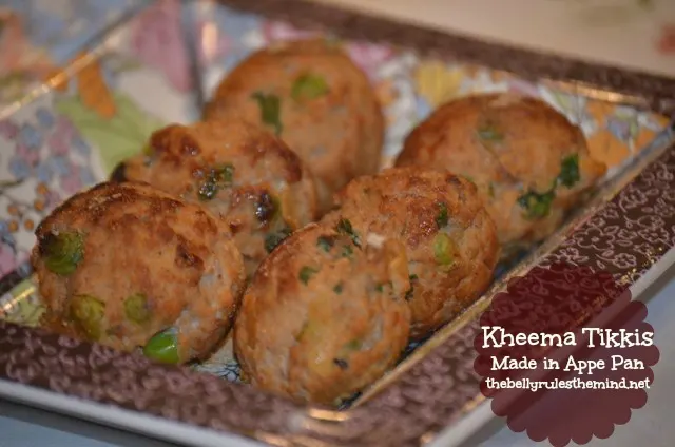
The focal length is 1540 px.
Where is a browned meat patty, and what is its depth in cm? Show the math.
Pixel: (139, 272)
Endpoints: (38, 238), (236, 304)
Span in pixels = √((236 − 38)² + (304 − 238)²) = 209 px
True span ≈ 4.0 cm
Distance = focal length × true span / span in pixels = 1540 × 4.0 / 209 = 29.5 cm
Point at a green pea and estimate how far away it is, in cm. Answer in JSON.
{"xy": [63, 252], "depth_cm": 29.8}
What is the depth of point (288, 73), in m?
0.359
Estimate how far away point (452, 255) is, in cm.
30.3
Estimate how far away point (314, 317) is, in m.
0.281
